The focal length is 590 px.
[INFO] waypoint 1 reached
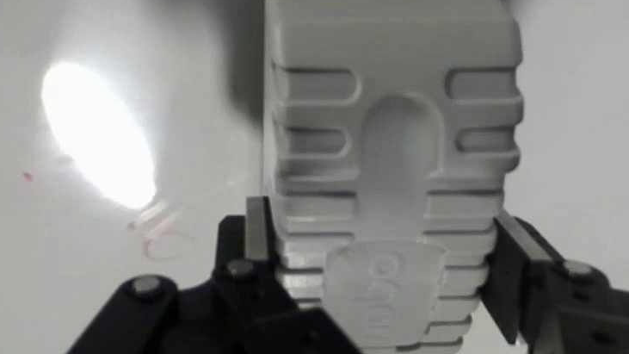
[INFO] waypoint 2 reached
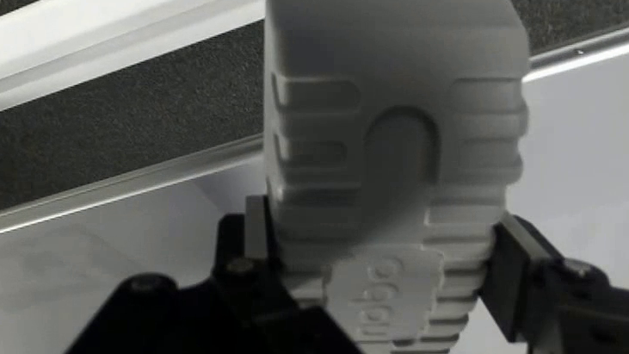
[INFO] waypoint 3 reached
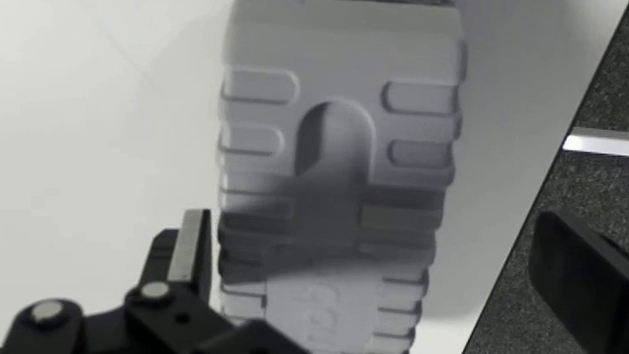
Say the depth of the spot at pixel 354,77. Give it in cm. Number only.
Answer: 13
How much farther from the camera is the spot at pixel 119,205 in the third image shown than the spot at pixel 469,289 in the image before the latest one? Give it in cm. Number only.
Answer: 5
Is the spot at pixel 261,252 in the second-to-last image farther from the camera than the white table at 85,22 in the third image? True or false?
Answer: false
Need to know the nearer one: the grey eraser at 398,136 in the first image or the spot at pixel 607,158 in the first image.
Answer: grey eraser at 398,136 in the first image
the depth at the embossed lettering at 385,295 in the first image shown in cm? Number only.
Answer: 16
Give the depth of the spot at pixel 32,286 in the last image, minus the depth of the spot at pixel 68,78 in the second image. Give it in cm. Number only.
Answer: -40
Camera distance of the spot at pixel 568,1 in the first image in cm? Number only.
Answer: 19
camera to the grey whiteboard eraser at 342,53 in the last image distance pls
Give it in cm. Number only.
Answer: 13
